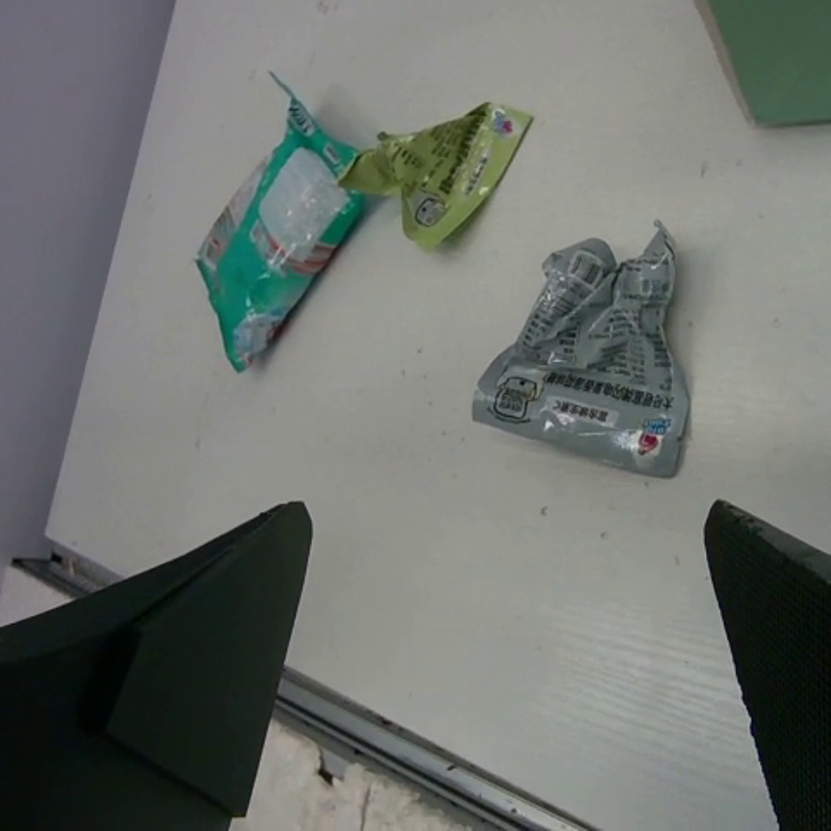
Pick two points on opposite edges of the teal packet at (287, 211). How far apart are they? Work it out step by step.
Real size ≈ 16.1 cm
Edge pixels: (228, 355), (322, 130)
Size in pixels = √((322 − 228)² + (355 − 130)²) = 244 px
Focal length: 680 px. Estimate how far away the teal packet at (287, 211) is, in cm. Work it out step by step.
Distance from the camera = focal length × real size ÷ size in pixels = 680 × 16.1 ÷ 244 = 44.9 cm
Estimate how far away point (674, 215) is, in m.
0.289
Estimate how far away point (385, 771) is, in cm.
32.5
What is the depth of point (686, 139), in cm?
29.3
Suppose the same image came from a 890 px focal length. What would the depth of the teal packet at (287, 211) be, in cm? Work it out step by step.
Distance from the camera = focal length × real size ÷ size in pixels = 890 × 16.1 ÷ 244 = 58.7 cm
